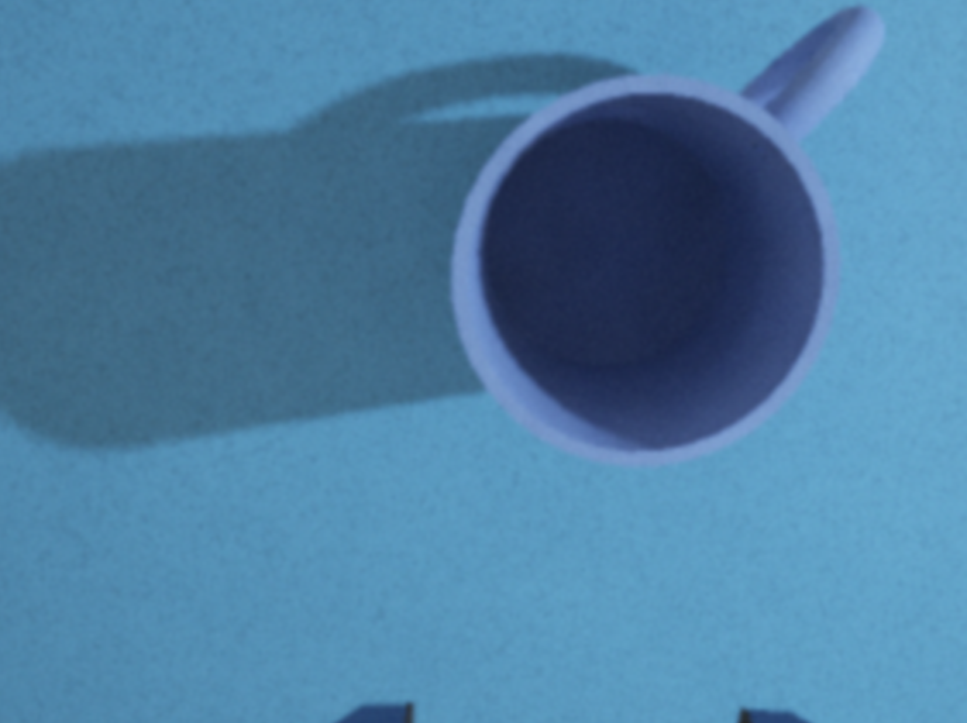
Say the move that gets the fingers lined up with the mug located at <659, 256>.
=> Right 3.2 cm and up 0.9 cm.
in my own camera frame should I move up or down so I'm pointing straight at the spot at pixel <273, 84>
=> Up.
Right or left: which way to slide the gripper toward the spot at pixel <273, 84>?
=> Left.
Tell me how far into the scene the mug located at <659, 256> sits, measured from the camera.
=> About 27.4 cm.
